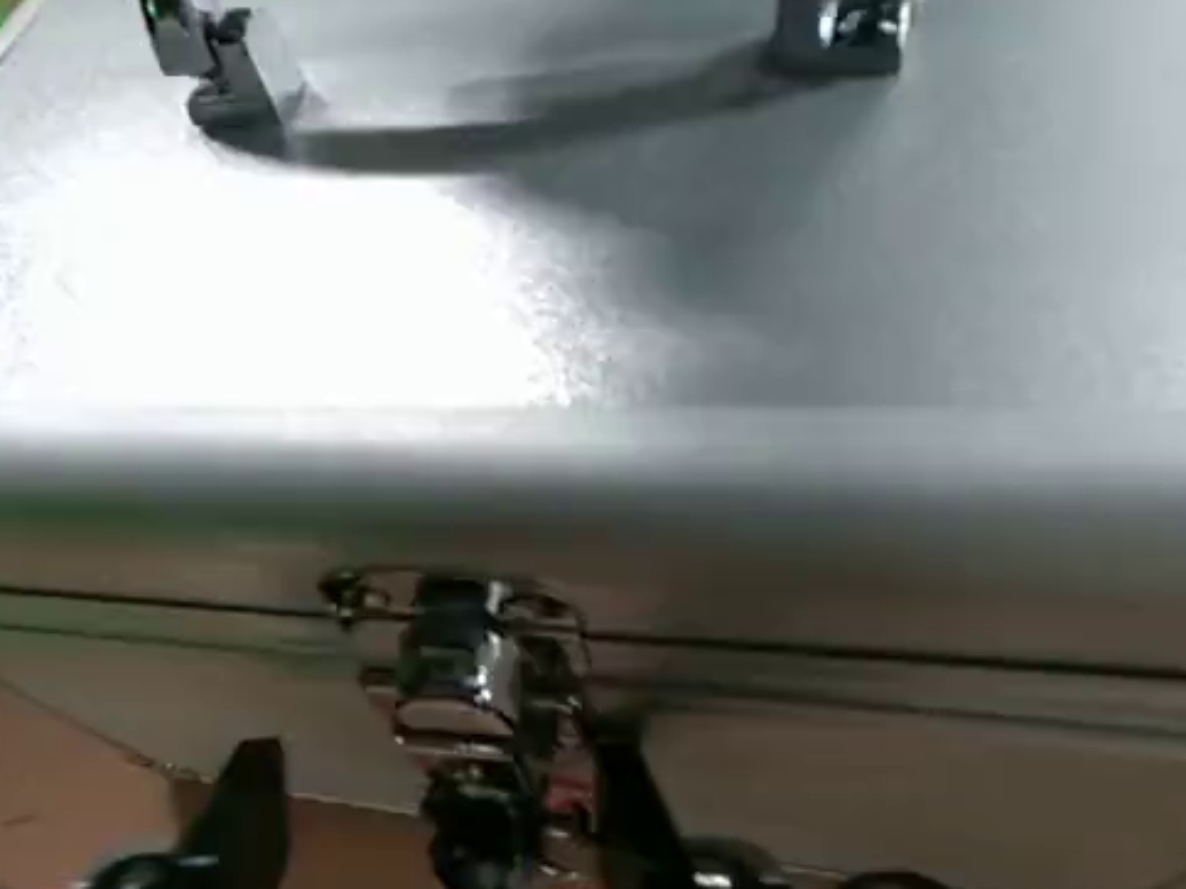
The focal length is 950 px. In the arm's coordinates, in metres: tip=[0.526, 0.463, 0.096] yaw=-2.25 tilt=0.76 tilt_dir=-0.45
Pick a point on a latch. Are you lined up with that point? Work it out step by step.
Latch: pixel (460, 674)
Going straight down, the gripper lands at: (444, 776)
Gap right in the picture ~ 0.016 m
Gap up in the picture ~ -0.004 m
Picture right, in the arm's axes = (cos(yaw), sin(yaw)) = (cos(-2.25), sin(-2.25)) = (-0.628, -0.778)
Picture up, in the arm's axes = (-sin(yaw), cos(yaw)) = (0.778, -0.628)
Move = gap right * picture right + gap up * picture up = 0.016 * (-0.628, -0.778) + (-0.004) * (0.778, -0.628) = (-0.013, -0.010) m
Goal = tip + move = (0.526, 0.463) + (-0.013, -0.010) = (0.513, 0.453) m
Length of the move = sqrt((-0.013)**2 + (-0.010)**2) = 0.016 m
Lined up (within 0.02 m)? 0.016 < 0.02, so yes
